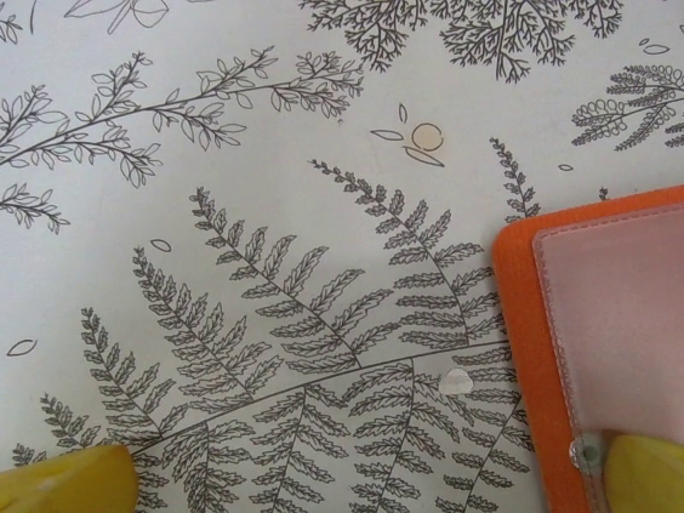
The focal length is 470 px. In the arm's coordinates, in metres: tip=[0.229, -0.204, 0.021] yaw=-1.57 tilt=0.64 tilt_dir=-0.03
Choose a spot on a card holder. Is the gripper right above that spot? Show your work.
Card holder: at (643, 285)
Going straight down, the gripper lands at: (368, 457)
Offset right in the picture ≈ 0.060 m
Offset up in the picture ≈ 0.036 m
Picture right, in the arm's axes = (cos(yaw), sin(yaw)) = (cos(-1.57), sin(-1.57)) = (0.001, -1.000)
Picture up, in the arm's axes = (-sin(yaw), cos(yaw)) = (1.000, 0.001)
Move = offset right * picture right + offset up * picture up = 0.060 * (0.001, -1.000) + 0.036 * (1.000, 0.001) = (0.036, -0.060) m
New position = tip + move = (0.229, -0.204) + (0.036, -0.060) = (0.265, -0.264) m
Distance to move = sqrt(0.036^2 + (-0.060)^2) = 0.070 m
Lined up (within 0.02 m)? 0.070 >= 0.02, so no
